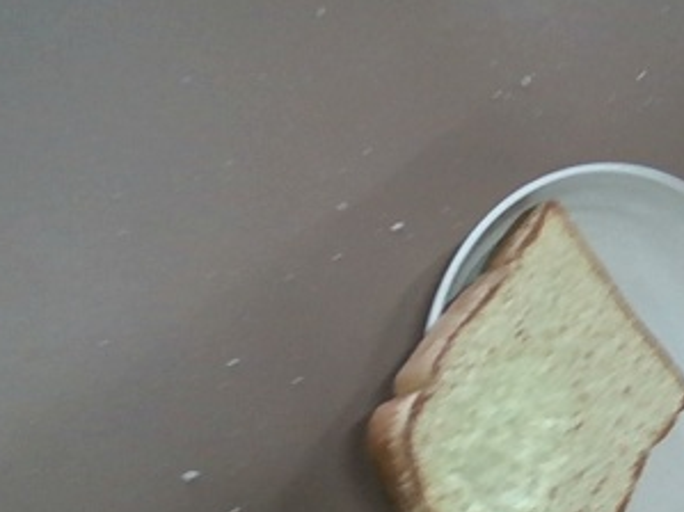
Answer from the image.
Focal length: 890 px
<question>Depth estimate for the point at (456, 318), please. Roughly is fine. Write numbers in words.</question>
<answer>Thirty-three centimetres.</answer>
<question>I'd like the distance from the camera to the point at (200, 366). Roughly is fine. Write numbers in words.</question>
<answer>Thirty-three centimetres.</answer>
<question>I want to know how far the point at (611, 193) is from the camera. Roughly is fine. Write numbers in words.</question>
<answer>Thirty-eight centimetres.</answer>
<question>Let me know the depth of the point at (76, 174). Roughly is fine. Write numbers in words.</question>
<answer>Thirty-three centimetres.</answer>
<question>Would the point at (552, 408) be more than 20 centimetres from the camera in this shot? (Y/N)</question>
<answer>Y.</answer>
